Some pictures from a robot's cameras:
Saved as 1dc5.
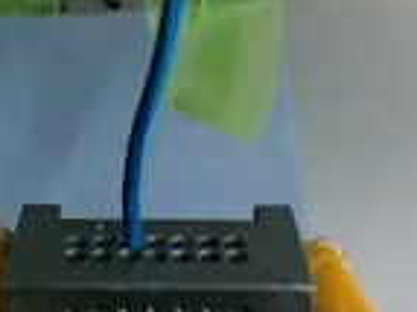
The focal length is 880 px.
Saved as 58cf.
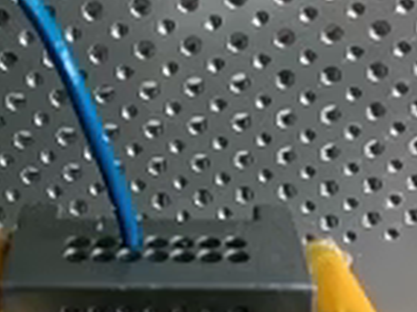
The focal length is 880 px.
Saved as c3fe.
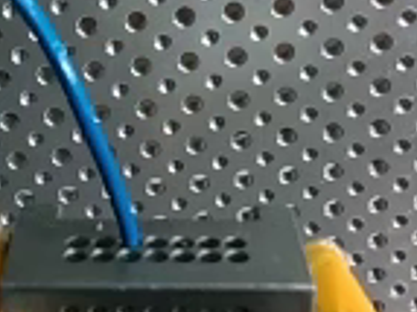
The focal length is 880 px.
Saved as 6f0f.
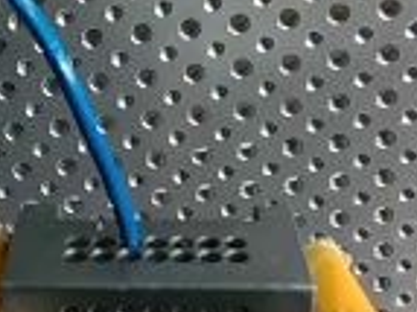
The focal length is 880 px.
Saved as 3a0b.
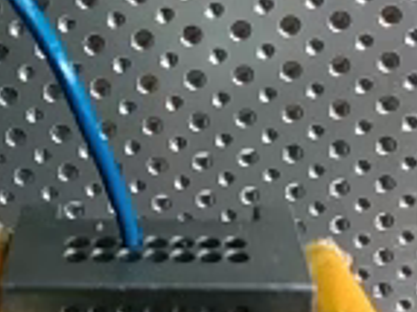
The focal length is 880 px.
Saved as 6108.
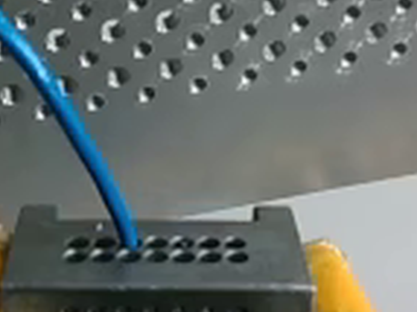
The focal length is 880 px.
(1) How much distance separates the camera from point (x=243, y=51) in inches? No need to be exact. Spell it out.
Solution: thirteen inches
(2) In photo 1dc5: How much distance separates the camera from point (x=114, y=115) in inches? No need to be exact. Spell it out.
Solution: twenty-five inches
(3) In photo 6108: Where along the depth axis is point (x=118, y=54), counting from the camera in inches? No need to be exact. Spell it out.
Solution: thirteen inches
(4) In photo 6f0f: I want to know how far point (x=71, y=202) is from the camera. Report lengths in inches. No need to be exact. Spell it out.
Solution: sixteen inches
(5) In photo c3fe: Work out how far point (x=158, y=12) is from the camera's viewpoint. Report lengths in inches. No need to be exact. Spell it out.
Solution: fourteen inches
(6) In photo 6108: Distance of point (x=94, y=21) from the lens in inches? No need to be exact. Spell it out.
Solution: twelve inches
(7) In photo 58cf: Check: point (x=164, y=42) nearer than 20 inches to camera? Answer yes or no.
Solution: yes
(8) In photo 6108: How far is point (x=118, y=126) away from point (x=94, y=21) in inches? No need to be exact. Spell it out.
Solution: two inches
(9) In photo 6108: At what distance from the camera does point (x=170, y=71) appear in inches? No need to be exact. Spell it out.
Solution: thirteen inches
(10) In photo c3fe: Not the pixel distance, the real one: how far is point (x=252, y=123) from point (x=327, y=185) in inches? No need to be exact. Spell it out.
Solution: two inches
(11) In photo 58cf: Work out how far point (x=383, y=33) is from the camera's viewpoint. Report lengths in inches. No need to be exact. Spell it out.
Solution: fifteen inches
